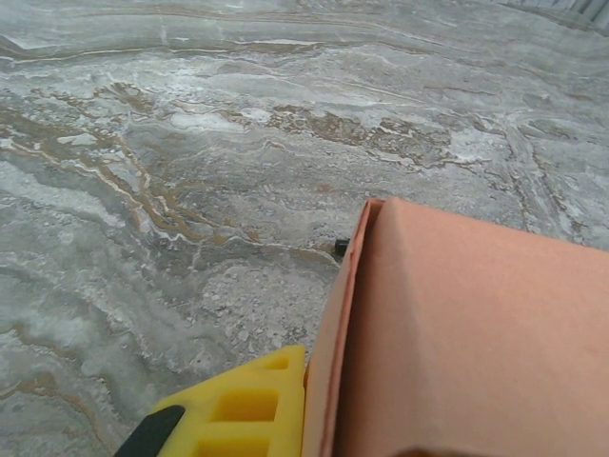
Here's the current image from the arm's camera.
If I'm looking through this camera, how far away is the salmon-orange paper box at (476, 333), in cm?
5.9
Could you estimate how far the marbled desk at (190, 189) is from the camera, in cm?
17.7
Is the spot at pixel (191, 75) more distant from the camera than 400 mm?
no
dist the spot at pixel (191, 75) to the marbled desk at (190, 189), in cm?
9.5
